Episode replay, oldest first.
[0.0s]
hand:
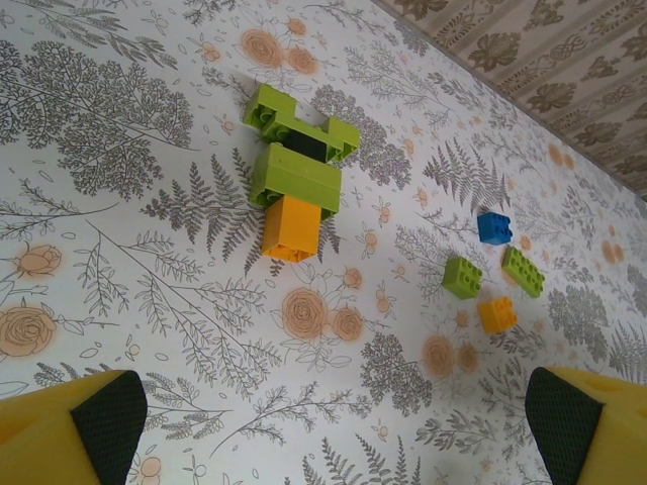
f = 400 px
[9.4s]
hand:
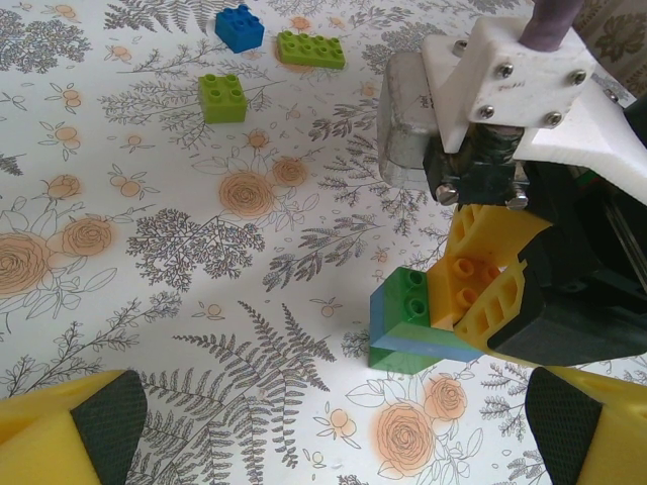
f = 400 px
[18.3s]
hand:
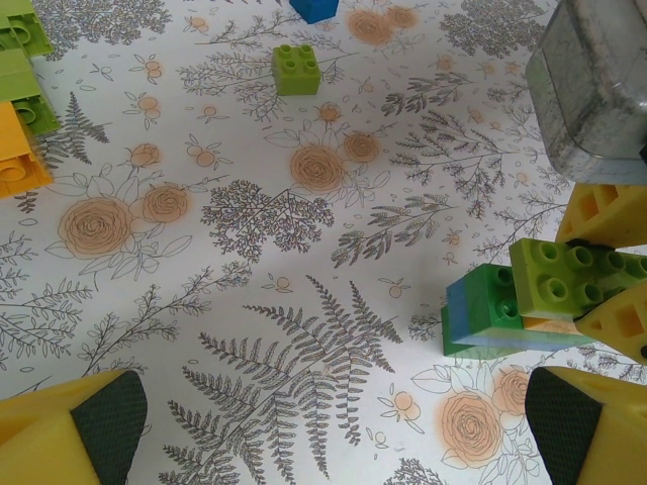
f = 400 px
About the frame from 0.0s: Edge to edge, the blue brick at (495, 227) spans 0.04 m.
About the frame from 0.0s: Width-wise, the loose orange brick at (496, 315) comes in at 0.04 m.
